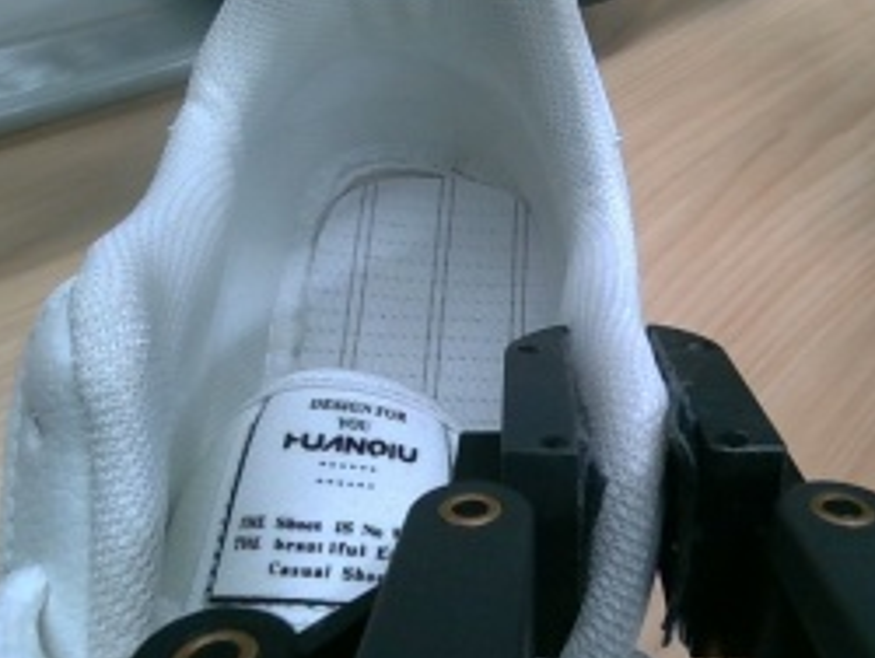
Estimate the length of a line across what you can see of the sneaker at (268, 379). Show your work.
Real size ≈ 7.7 cm
Edges: (19, 379), (656, 379)
Size in pixels = 656 − 19 = 637 px
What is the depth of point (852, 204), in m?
0.35
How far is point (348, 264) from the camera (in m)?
0.16
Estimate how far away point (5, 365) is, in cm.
19.2
